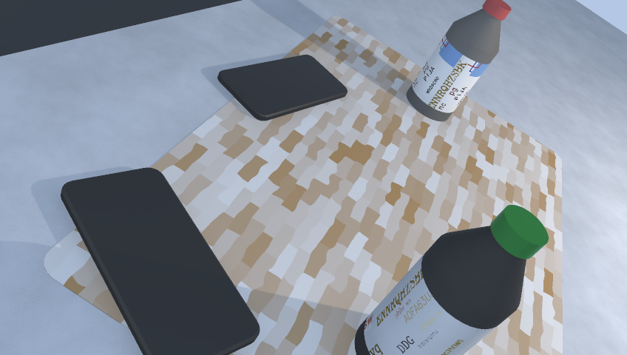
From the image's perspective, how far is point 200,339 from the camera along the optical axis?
34.8cm

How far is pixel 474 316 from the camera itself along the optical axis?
0.33 metres

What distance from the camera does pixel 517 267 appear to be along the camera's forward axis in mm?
324

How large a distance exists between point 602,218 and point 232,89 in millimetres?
502

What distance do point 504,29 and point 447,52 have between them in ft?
1.72

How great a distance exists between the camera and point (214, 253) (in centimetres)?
41.0

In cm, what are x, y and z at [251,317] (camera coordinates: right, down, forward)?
(-4.2, 9.4, 37.5)

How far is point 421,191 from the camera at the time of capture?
1.910 feet

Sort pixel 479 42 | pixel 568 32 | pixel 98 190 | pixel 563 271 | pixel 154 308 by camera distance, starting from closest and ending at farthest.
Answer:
pixel 154 308, pixel 98 190, pixel 563 271, pixel 479 42, pixel 568 32

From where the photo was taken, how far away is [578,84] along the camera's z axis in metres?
1.07

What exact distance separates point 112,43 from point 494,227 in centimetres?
39.8

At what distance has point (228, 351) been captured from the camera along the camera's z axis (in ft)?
1.16

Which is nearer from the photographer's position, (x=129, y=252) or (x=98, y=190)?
(x=129, y=252)

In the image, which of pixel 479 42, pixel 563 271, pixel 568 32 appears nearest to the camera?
pixel 563 271

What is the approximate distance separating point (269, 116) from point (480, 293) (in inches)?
11.58

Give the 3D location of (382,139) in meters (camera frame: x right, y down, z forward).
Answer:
(0.077, -0.043, 0.623)

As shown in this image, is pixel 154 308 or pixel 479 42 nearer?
pixel 154 308

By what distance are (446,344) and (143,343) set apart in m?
0.18

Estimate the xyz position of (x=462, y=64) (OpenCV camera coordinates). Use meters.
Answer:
(0.175, -0.133, 0.656)

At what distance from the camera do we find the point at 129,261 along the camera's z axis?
1.197 ft

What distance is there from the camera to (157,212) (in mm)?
403

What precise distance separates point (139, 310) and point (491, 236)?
0.22m
